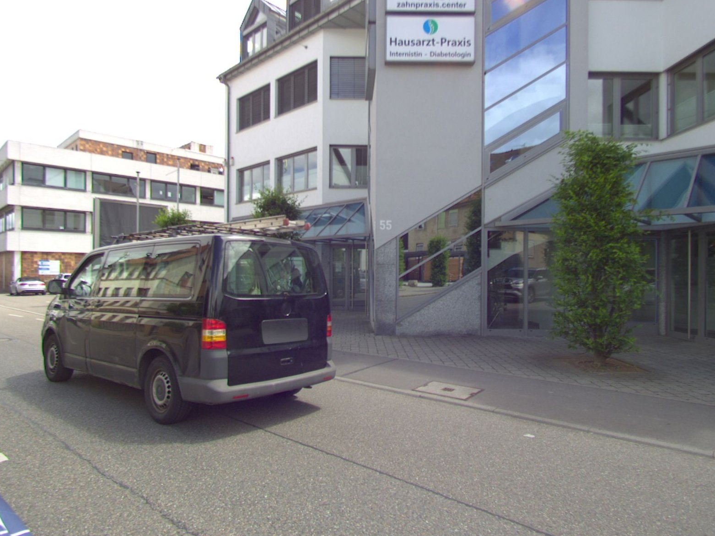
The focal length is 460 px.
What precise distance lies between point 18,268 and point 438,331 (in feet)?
131

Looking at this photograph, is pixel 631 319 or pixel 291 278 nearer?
pixel 291 278

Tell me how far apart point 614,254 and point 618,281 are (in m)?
0.39

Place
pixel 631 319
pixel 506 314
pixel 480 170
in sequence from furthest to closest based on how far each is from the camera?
pixel 506 314, pixel 480 170, pixel 631 319

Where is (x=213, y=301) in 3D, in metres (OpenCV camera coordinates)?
(-1.26, 0.29, 3.97)

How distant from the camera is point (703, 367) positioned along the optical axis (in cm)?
736

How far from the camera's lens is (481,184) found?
1026 cm

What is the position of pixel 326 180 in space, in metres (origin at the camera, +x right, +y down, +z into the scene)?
(-1.14, -3.12, 16.74)

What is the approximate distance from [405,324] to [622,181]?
5.12 metres

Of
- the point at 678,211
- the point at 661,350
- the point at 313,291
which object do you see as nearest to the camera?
the point at 313,291

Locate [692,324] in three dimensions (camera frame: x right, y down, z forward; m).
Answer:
(8.40, 1.37, 11.69)

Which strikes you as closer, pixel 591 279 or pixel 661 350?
pixel 591 279

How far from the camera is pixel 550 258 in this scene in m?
11.6

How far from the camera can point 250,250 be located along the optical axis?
4078mm

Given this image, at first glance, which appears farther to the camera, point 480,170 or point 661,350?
point 480,170

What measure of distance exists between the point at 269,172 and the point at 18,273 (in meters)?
30.5

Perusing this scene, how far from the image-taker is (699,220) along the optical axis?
29.7ft

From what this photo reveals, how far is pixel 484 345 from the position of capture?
30.1 ft

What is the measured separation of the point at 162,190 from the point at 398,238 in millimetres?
45418

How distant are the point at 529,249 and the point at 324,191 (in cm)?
851

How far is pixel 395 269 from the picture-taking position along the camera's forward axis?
10.2 m

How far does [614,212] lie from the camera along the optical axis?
6.96m

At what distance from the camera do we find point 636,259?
7038mm
